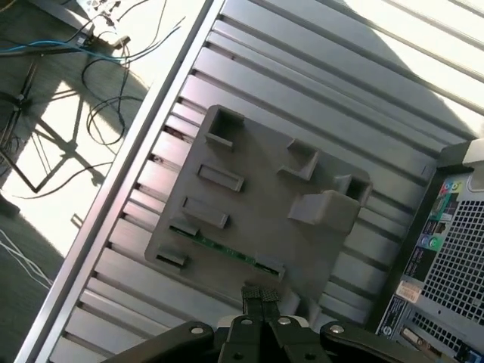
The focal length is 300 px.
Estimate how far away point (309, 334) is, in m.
0.107
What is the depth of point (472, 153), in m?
0.313
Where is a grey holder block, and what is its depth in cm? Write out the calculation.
Location: (330, 208)
Opposite edges: (320, 224), (330, 191)
Span in pixels = √((330 - 320)² + (224 - 191)²) = 34 px
Real span ≈ 2.7 cm
Distance = focal length · real span / span in pixels = 300 · 2.7 / 34 = 23.8 cm
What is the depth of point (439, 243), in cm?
32.2
